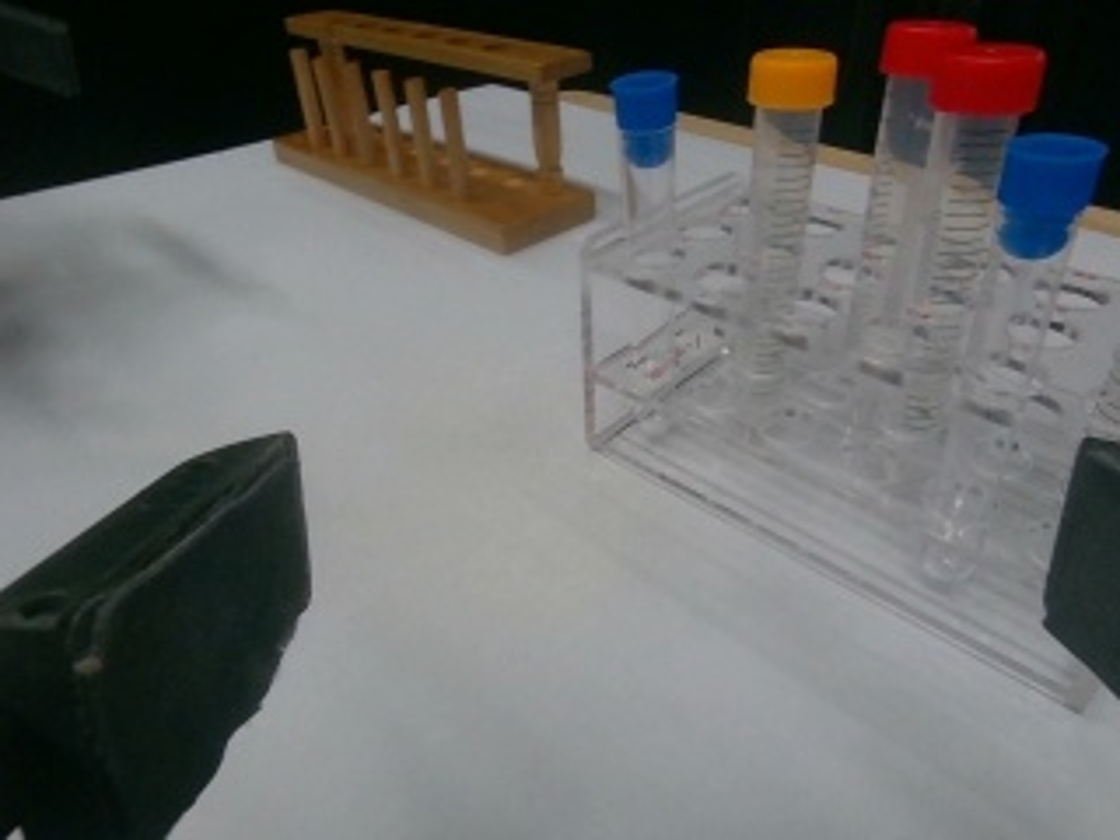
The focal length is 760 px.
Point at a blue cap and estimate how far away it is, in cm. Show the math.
Position in the image: (1055, 162)
Edge pixels: (1022, 257), (1063, 135)
Size in the image = √((1063 - 1022)² + (257 - 135)²) = 129 px
True size ≈ 2.3 cm
Depth = focal length × true size / size in the image = 760 × 2.3 / 129 = 13.6 cm
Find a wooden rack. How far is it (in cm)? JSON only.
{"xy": [498, 201], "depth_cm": 40.4}
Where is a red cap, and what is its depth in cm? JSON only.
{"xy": [988, 75], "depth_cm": 15.1}
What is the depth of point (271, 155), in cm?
53.4
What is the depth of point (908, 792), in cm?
16.0
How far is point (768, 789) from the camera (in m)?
0.16
